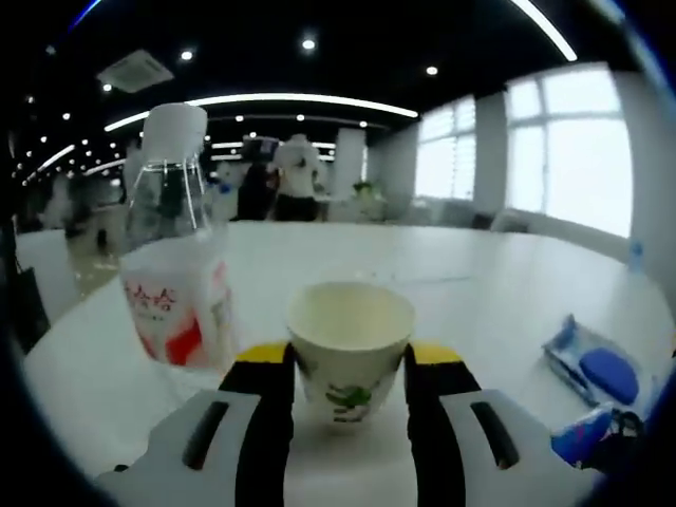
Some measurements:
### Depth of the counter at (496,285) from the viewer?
About 34.6 centimeters.

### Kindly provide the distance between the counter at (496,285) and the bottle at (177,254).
About 44.6 centimeters.

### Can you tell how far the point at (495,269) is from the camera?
About 43.5 centimeters.

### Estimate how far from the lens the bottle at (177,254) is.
About 6.9 centimeters.

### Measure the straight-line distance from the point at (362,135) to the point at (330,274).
About 588.6 centimeters.

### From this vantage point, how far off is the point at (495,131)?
About 223.1 centimeters.

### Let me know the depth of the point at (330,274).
About 37.1 centimeters.

